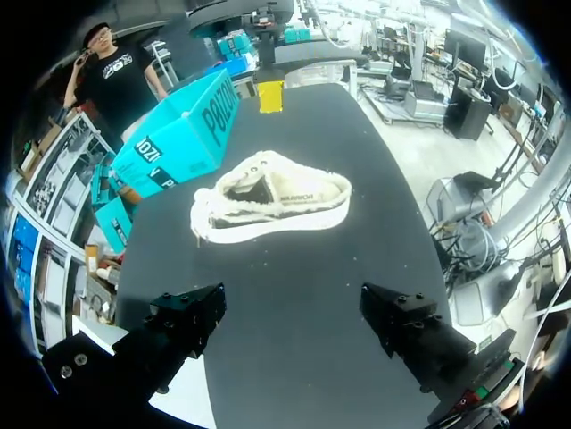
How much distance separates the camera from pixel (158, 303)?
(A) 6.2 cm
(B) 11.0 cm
(A)
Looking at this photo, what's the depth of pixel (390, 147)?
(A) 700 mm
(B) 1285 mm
(B)
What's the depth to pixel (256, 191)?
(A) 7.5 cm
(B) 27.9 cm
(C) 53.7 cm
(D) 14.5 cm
(B)
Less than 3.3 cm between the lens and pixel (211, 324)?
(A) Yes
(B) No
(B)
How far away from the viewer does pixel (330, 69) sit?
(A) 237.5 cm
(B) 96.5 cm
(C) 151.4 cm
(A)
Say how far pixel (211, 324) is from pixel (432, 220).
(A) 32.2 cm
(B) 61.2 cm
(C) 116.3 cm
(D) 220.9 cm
(C)
